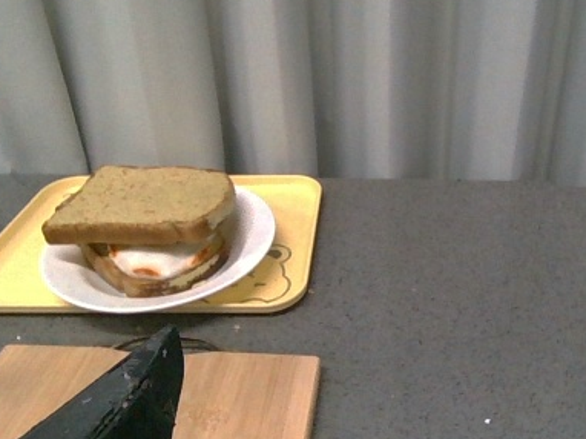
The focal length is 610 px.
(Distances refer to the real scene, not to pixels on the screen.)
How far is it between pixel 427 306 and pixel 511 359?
8.8 cm

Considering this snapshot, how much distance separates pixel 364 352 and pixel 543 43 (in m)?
0.393

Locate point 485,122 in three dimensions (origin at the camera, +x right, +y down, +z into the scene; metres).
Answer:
(0.221, -0.112, 0.681)

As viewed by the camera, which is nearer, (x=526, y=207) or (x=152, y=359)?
(x=152, y=359)

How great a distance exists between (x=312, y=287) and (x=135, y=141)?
0.986ft

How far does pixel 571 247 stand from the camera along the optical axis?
0.570 metres

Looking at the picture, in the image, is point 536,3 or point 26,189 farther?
point 26,189

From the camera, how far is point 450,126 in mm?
711

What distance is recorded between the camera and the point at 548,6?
60.4 cm

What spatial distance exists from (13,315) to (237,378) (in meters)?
0.240

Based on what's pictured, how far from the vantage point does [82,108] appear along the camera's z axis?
2.406 feet

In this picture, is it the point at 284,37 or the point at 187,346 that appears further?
the point at 284,37

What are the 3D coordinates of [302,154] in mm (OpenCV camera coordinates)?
(13, -77, 730)

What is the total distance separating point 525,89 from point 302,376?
416 millimetres

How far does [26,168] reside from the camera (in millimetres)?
768

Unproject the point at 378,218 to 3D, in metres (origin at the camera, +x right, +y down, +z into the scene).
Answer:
(0.091, -0.001, 0.645)

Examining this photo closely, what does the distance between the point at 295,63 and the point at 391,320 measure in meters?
0.315

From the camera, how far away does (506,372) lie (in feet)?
1.447

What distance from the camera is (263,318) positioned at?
1.722 ft

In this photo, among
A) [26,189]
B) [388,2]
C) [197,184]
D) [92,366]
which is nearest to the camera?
[92,366]

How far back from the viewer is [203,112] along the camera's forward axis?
0.708 metres

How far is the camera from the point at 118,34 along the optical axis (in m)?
0.651

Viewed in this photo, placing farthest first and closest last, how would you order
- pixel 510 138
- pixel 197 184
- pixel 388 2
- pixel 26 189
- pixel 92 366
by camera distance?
pixel 26 189
pixel 510 138
pixel 388 2
pixel 197 184
pixel 92 366
